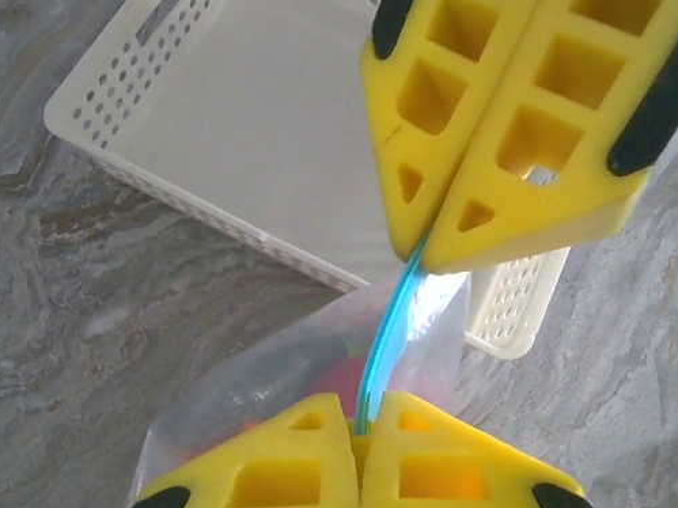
nearer the camera, point (406, 178) or point (353, 68): point (406, 178)
nearer the camera, point (273, 504) or point (42, 78): point (273, 504)
nearer the camera, point (605, 452) or point (42, 0): point (605, 452)
camera range to point (218, 11) (centimeters): 45.1
